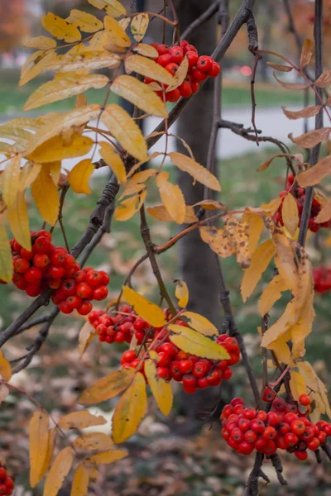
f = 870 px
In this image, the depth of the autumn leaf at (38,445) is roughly 19 in.
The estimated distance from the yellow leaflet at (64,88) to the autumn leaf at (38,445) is 8 in.
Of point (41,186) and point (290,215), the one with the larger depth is point (290,215).
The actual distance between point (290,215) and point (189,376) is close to 5 in.
